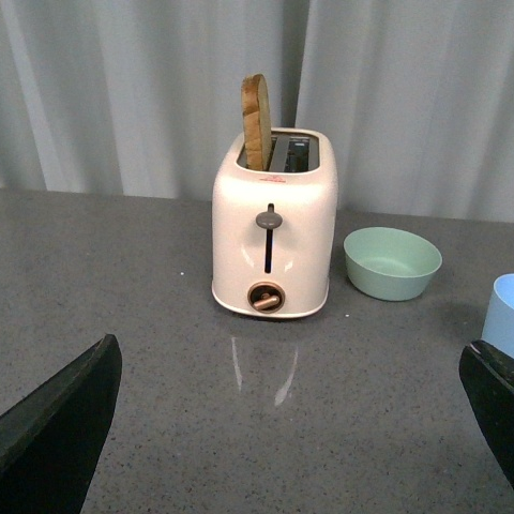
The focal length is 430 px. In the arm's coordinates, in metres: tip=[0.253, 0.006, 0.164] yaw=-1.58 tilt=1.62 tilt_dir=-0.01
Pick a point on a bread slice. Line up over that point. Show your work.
Bread slice: pixel (255, 91)
Going straight down, the gripper lands: below the picture
Offset right in the picture ≈ -0.003 m
Offset up in the picture ≈ 0.384 m
Picture right, in the arm's axes = (cos(yaw), sin(yaw)) = (cos(-1.58), sin(-1.58)) = (-0.009, -1.000)
Picture up, in the arm's axes = (-sin(yaw), cos(yaw)) = (1.000, -0.009)
Move = offset right × picture right + offset up × picture up = -0.003 × (-0.009, -1.000) + 0.384 × (1.000, -0.009) = (0.384, 0.000) m
New position = tip + move = (0.253, 0.006) + (0.384, 0.000) = (0.637, 0.006) m
Distance to move = √(0.384² + 0.000²) = 0.384 m
Lined up before the move (within 0.02 m)? 0.384 ≥ 0.02, so no
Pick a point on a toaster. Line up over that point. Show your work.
Toaster: pixel (272, 214)
Going straight down, the gripper lands: below the picture
Offset right in the picture ≈ 0.014 m
Offset up in the picture ≈ 0.280 m
Picture right, in the arm's axes = (cos(yaw), sin(yaw)) = (cos(-1.58), sin(-1.58)) = (-0.009, -1.000)
Picture up, in the arm's axes = (-sin(yaw), cos(yaw)) = (1.000, -0.009)
Move = offset right × picture right + offset up × picture up = 0.014 × (-0.009, -1.000) + 0.280 × (1.000, -0.009) = (0.280, -0.017) m
New position = tip + move = (0.253, 0.006) + (0.280, -0.017) = (0.533, -0.011) m
Distance to move = √(0.280² + (-0.017)²) = 0.281 m
Lined up before the move (within 0.02 m)? 0.281 ≥ 0.02, so no
